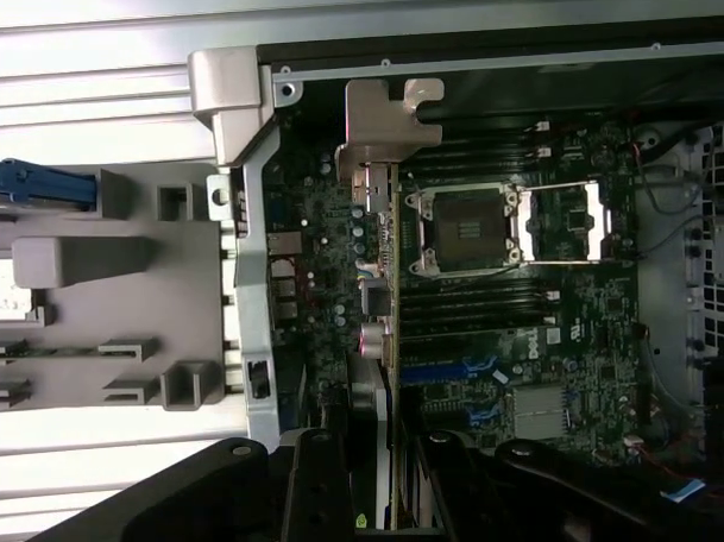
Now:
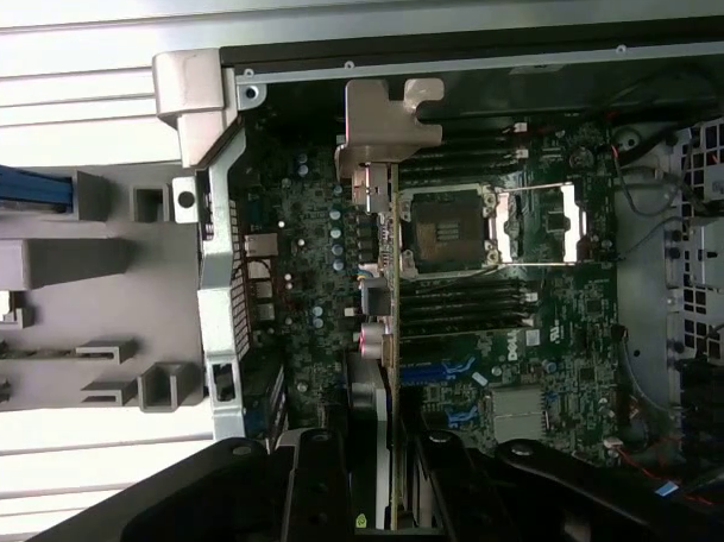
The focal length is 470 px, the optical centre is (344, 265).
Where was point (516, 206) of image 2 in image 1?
[537, 204]
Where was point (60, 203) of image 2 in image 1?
[84, 202]
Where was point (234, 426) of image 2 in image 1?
[270, 423]
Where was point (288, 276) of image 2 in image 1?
[310, 274]
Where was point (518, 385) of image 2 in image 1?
[539, 383]
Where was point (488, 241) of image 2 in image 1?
[509, 240]
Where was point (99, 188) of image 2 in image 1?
[121, 186]
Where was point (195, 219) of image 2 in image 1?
[228, 216]
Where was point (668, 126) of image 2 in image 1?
[688, 125]
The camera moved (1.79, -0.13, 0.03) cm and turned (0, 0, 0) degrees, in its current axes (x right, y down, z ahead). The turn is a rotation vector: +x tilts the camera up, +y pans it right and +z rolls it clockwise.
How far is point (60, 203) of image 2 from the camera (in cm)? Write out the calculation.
In image 1: (84, 202)
Lens distortion: small
With the camera's turn undone = (84, 202) rotated by (0, 0, 0) degrees = (84, 202)
Disparity in x = 84 - 60 = 24 px
Pixels from centre = 84 - 344 = -260 px
Depth = (focal length · move right - pixels from centre · move ahead) / disparity = (470 · 1.79 - (-260) · 0.03) / 24 = (841.3 - (-7.8)) / 24 = 849.1 / 24 = 35.4 cm
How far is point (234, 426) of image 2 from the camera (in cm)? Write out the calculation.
In image 1: (270, 423)
Lens distortion: small
With the camera's turn undone = (270, 423) rotated by (0, 0, 0) degrees = (270, 423)
Disparity in x = 270 - 234 = 36 px
Pixels from centre = 270 - 344 = -74 px
Depth = (focal length · move right - pixels from centre · move ahead) / disparity = (470 · 1.79 - (-74) · 0.03) / 36 = (841.3 - (-2.22)) / 36 = 843.52 / 36 = 23.4 cm
